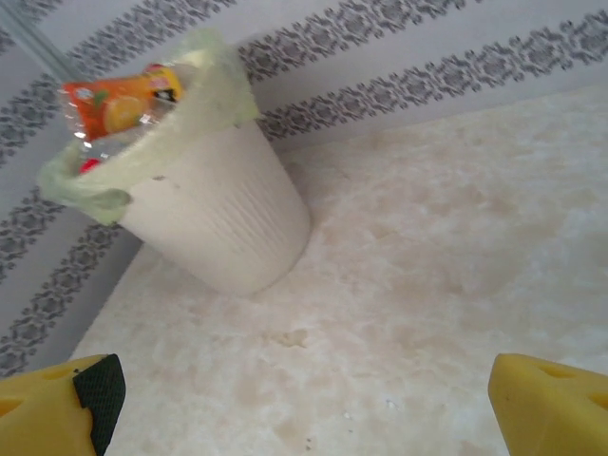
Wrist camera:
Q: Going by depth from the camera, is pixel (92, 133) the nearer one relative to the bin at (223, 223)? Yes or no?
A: Yes.
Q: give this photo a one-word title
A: trash
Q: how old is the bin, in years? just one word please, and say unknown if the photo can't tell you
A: unknown
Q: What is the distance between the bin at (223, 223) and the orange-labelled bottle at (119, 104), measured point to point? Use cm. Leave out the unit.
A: 18
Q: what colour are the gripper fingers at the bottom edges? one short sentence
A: the gripper fingers are yellow.
